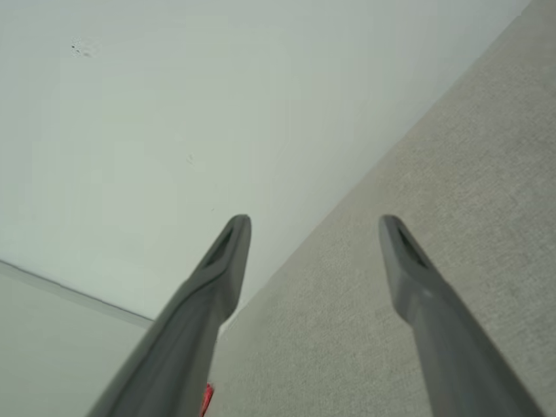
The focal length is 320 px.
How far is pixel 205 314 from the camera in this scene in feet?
0.250

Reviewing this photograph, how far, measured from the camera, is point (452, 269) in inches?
8.47

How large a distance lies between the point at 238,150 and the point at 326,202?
0.222m

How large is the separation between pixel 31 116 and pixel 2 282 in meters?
0.579

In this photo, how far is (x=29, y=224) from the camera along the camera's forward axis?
92.7 centimetres

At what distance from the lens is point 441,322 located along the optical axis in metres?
0.066

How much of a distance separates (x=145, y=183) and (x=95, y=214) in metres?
0.198

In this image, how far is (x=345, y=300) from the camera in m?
0.322

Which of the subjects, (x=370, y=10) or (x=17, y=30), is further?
(x=17, y=30)

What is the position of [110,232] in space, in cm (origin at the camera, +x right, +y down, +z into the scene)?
(-44.3, 6.2, 89.2)

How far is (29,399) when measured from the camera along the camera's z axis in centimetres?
85.0

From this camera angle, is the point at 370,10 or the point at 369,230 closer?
the point at 369,230

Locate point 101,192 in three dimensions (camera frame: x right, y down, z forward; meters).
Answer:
(-0.424, -0.039, 0.812)

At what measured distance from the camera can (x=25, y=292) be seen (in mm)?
1007

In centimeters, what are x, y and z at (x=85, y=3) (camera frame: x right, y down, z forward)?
(-33.0, -35.2, 56.3)

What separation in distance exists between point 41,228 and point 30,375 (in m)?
0.390

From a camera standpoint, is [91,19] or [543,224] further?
[91,19]

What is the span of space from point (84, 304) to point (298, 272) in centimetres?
88.4

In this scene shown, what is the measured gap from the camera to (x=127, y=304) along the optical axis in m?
1.084

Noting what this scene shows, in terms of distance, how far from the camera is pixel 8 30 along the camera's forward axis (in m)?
0.614

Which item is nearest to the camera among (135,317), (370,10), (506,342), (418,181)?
(506,342)

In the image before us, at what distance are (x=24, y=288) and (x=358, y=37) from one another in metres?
1.148

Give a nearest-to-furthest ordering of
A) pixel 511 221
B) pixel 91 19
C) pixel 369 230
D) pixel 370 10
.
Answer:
pixel 511 221 → pixel 369 230 → pixel 370 10 → pixel 91 19
